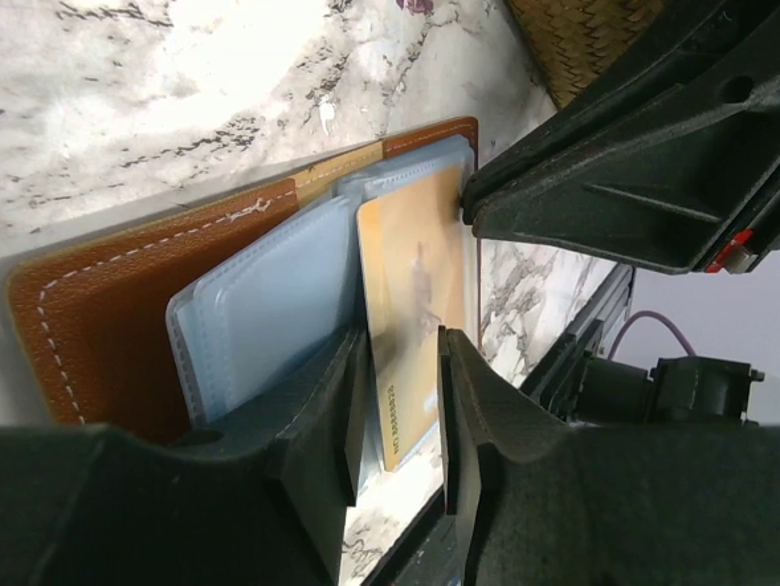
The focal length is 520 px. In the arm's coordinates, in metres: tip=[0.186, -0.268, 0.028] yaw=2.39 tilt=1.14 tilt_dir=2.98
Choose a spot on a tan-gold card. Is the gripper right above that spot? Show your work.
Tan-gold card: at (413, 244)
Where the gripper would land: (389, 337)
Offset right in the picture ≈ 0.013 m
Offset up in the picture ≈ 0.024 m
Picture right, in the arm's axes = (cos(yaw), sin(yaw)) = (cos(2.39), sin(2.39)) = (-0.731, 0.683)
Picture up, in the arm's axes = (-sin(yaw), cos(yaw)) = (-0.683, -0.731)
Move = offset right · picture right + offset up · picture up = 0.013 · (-0.731, 0.683) + 0.024 · (-0.683, -0.731) = (-0.026, -0.009) m
New position = tip + move = (0.186, -0.268) + (-0.026, -0.009) = (0.160, -0.277) m
Distance to move = √((-0.026)² + (-0.009)²) = 0.028 m
Lined up (within 0.02 m)? 0.028 ≥ 0.02, so no
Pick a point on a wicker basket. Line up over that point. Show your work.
Wicker basket: at (584, 3)
Where the gripper would land: (389, 337)
Offset right in the picture ≈ 0.095 m
Offset up in the picture ≈ 0.097 m
Picture right, in the arm's axes = (cos(yaw), sin(yaw)) = (cos(2.39), sin(2.39)) = (-0.731, 0.683)
Picture up, in the arm's axes = (-sin(yaw), cos(yaw)) = (-0.683, -0.731)
Move = offset right · picture right + offset up · picture up = 0.095 · (-0.731, 0.683) + 0.097 · (-0.683, -0.731) = (-0.136, -0.006) m
New position = tip + move = (0.186, -0.268) + (-0.136, -0.006) = (0.050, -0.274) m
Distance to move = √((-0.136)² + (-0.006)²) = 0.136 m
Already lined up (within 0.02 m)? 0.136 ≥ 0.02, so no
